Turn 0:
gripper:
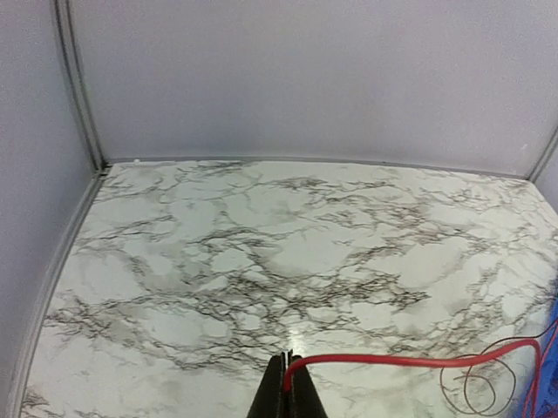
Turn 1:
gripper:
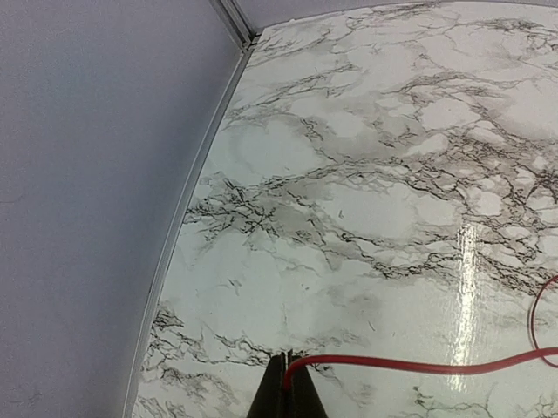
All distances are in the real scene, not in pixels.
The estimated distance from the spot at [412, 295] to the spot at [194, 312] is 188 millimetres.
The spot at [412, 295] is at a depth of 189 millimetres.
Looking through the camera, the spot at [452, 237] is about 194 millimetres away.
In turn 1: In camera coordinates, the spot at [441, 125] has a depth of 235 millimetres.
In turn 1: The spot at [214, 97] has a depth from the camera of 439 millimetres.
